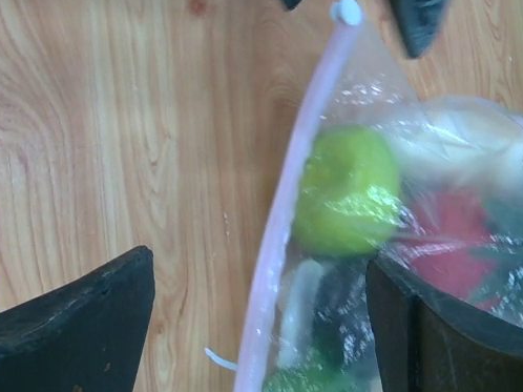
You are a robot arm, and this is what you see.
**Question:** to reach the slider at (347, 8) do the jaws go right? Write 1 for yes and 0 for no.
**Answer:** 1

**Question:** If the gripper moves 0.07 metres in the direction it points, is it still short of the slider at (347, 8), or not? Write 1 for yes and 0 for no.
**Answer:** 1

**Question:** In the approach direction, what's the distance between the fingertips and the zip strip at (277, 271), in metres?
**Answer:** Roughly 0.029 metres.

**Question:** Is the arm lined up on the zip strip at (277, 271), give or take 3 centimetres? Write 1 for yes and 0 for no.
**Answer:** 0

